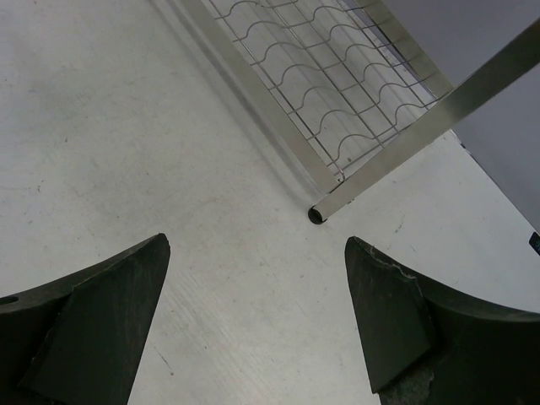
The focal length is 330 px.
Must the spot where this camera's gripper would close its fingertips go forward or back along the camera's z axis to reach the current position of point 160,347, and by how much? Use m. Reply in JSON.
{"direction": "forward", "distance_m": 0.141}

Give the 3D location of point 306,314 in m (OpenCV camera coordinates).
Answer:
(0.038, 0.113, 0.349)

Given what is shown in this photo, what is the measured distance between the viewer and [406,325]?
85 mm

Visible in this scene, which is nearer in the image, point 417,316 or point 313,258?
point 417,316

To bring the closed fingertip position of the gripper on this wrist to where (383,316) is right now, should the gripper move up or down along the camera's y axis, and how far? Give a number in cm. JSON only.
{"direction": "down", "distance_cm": 1.7}

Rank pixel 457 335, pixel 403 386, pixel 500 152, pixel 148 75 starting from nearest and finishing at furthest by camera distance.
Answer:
1. pixel 457 335
2. pixel 403 386
3. pixel 148 75
4. pixel 500 152

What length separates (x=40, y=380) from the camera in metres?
0.068

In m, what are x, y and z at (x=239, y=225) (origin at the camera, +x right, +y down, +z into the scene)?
(-0.034, 0.020, 0.361)

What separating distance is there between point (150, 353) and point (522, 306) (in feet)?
1.617

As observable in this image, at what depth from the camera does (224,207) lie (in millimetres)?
363

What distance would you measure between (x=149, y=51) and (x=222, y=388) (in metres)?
0.389

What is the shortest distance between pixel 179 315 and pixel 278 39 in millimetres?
358

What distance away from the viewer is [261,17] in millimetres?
437

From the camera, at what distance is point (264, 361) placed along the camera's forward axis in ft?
1.037

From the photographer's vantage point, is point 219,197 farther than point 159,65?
No

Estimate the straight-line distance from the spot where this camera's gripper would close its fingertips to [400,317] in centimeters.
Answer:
7.5

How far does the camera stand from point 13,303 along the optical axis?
0.239ft

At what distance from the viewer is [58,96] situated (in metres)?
0.346

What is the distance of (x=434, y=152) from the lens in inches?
20.52

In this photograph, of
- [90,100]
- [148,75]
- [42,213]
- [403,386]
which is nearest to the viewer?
[403,386]

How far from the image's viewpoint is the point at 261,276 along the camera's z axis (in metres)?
0.347

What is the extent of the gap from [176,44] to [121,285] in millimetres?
408

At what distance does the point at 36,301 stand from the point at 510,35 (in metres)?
0.612

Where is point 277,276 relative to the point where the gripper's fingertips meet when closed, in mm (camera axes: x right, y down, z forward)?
(14, 57, 204)

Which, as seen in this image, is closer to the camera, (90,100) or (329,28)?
(90,100)

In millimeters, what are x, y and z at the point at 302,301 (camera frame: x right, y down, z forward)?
(34, 100, 353)

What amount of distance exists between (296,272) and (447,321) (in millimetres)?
301
